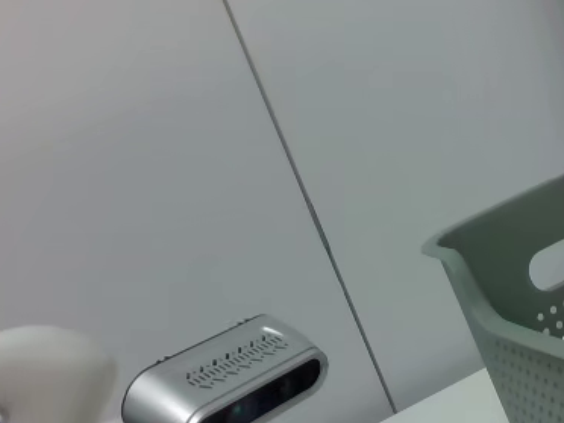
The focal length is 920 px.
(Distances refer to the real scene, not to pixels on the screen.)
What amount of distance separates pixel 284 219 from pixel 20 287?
0.229m

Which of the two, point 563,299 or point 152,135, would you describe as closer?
point 563,299

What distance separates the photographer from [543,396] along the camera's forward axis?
1.398ft

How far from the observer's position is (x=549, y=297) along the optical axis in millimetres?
569

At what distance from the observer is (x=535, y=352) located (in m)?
0.393

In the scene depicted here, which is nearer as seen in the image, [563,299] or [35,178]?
[563,299]

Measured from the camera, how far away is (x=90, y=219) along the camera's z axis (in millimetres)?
789

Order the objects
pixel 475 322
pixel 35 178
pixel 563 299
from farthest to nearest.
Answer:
pixel 35 178, pixel 563 299, pixel 475 322

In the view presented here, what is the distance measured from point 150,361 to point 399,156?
0.951ft

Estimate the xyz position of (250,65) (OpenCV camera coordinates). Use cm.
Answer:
(-2.7, -12.7, 81.4)

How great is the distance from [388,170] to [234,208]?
0.486 feet

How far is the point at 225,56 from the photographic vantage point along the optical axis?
0.808 m

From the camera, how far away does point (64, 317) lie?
0.787 m

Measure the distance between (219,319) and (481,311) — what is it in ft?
1.302

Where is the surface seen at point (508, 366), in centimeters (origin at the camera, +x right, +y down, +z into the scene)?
(11.5, 7.9, 45.8)

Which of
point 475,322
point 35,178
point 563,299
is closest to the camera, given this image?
point 475,322

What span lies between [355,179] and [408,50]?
0.418 feet

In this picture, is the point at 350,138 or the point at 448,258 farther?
the point at 350,138

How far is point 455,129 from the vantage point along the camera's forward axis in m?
0.857

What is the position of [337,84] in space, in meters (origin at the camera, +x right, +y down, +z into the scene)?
(0.050, -0.114, 0.831)

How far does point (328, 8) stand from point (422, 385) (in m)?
0.359

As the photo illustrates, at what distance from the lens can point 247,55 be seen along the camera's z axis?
2.668ft

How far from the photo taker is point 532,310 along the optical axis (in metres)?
0.565
